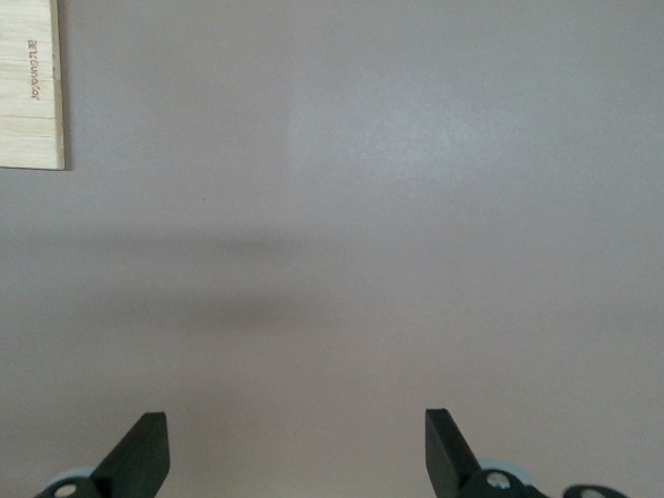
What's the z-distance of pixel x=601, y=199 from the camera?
580 millimetres.

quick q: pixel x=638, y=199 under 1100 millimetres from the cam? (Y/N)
Y.

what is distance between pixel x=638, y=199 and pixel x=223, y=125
554 millimetres.

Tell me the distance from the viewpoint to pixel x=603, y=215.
583 millimetres.

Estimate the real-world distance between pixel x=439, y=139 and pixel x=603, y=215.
244 millimetres.

